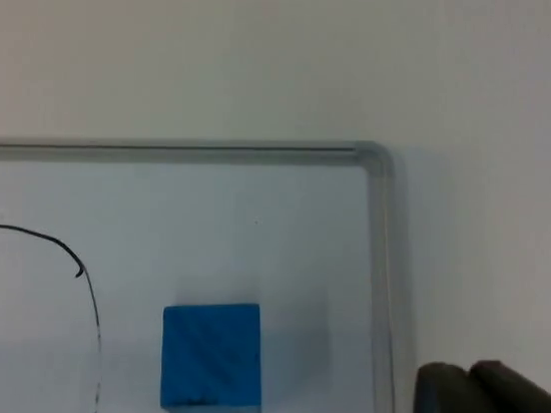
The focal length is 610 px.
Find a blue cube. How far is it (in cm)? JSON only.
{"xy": [211, 358], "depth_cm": 30.0}
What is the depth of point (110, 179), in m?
0.40
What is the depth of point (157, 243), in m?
0.38
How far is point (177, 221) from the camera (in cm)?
38.6
